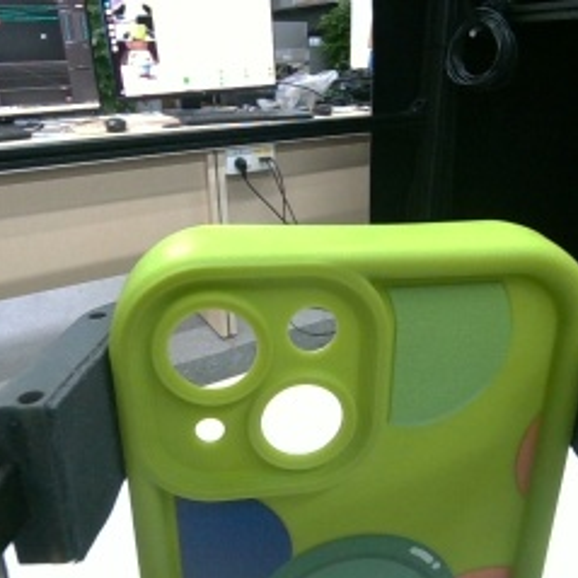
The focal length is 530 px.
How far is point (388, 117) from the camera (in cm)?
135.7
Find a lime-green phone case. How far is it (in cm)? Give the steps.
Pixel: (414, 499)
Endpoints: (119, 401), (576, 401)
Apparent size = 576 - 119 = 457 px
Actual size ≈ 7.2 cm
Distance = focal length × actual size / apparent size = 530 × 7.2 / 457 = 8.4 cm
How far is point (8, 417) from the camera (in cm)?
6.5
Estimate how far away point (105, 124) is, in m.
1.537
